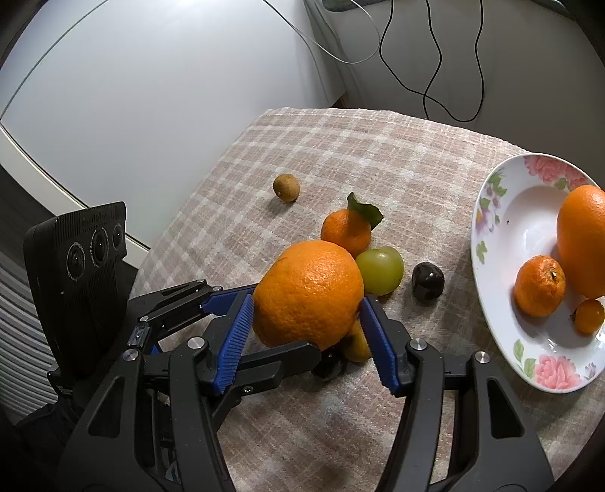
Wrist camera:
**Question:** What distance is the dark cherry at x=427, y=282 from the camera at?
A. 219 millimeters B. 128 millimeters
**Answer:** B. 128 millimeters

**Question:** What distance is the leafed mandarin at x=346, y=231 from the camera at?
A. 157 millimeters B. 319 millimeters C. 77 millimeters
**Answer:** A. 157 millimeters

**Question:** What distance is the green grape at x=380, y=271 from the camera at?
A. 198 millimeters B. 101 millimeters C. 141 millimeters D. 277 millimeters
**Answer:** C. 141 millimeters

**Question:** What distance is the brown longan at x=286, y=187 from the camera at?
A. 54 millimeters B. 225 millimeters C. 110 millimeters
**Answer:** B. 225 millimeters

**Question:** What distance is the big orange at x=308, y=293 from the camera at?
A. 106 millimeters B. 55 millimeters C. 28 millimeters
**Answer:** A. 106 millimeters

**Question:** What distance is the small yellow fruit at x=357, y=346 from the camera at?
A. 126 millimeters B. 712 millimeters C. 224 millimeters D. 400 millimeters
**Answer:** A. 126 millimeters

